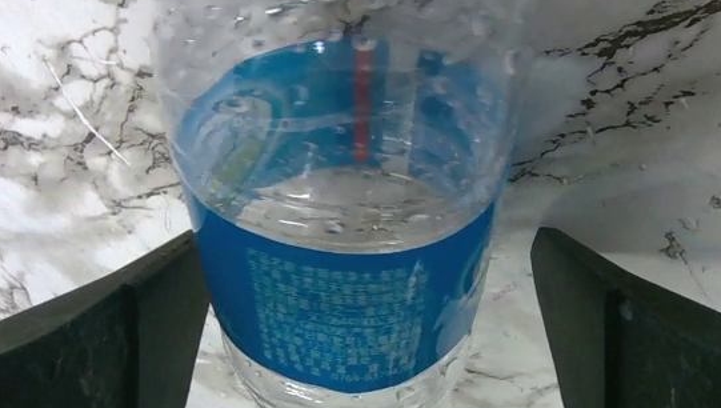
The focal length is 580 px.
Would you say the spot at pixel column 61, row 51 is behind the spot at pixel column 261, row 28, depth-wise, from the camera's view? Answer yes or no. yes
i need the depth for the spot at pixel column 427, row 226 about 11.6 centimetres
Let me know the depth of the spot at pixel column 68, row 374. about 8.8 centimetres
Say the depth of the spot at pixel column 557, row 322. about 12.8 centimetres
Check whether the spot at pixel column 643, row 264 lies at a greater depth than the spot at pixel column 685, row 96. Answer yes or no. yes
